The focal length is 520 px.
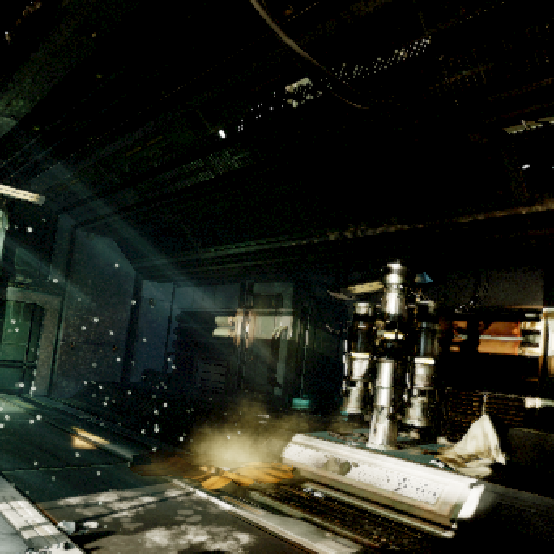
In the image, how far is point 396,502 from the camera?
5219mm

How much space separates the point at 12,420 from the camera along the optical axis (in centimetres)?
905

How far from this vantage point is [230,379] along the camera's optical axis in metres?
11.9

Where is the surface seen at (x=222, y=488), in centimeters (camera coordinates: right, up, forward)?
(-59, -241, 582)

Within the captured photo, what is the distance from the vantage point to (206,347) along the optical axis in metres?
13.1

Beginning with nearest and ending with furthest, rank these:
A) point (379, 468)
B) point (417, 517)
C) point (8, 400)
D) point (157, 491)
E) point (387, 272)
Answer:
point (417, 517) < point (157, 491) < point (379, 468) < point (387, 272) < point (8, 400)

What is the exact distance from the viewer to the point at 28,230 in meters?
12.8

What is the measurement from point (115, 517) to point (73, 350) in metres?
9.42

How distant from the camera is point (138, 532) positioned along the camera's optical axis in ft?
13.5

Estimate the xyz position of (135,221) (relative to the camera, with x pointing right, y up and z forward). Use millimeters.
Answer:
(-2928, 1127, 11679)

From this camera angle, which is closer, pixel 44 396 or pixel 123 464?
pixel 123 464

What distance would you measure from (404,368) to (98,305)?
910 cm

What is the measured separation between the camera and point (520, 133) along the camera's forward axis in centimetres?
527

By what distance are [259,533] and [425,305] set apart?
3328 millimetres

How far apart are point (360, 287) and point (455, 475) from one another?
381 centimetres

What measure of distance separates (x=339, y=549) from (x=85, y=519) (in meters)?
2.11

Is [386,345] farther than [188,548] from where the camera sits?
Yes

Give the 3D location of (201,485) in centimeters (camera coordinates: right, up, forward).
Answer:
(-78, -224, 552)

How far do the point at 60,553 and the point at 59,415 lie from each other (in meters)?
6.72

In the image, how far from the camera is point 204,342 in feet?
43.6

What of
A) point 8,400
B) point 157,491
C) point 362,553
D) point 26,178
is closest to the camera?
point 362,553

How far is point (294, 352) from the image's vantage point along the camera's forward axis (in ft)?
34.5

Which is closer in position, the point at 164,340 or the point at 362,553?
the point at 362,553
